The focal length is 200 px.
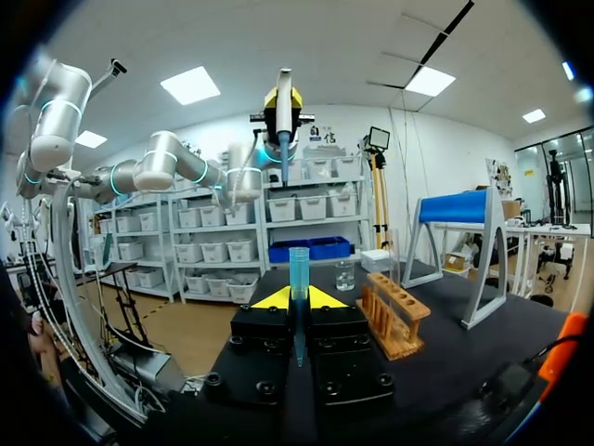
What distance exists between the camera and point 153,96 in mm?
1612

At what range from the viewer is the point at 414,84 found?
1.84 meters

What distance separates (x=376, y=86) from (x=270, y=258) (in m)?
2.56

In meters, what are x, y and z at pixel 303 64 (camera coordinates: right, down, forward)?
(0.022, -1.675, 1.674)

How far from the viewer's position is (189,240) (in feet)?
8.10

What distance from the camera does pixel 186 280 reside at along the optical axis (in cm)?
224.1

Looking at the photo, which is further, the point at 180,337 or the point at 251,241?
the point at 251,241

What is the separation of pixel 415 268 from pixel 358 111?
2679 mm

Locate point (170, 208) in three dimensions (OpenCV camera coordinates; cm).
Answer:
(-160.9, -10.7, 202.4)

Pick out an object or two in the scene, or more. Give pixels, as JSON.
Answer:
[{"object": "rack", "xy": [394, 317]}]

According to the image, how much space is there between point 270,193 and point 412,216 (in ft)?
6.77

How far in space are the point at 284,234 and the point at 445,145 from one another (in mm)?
3154

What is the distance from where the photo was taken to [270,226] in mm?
2031

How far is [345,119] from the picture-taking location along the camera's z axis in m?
2.59

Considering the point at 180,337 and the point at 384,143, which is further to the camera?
the point at 384,143

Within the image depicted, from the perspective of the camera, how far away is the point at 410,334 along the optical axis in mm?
245

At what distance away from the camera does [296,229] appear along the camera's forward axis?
2.56m

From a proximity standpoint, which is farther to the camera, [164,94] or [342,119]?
[342,119]
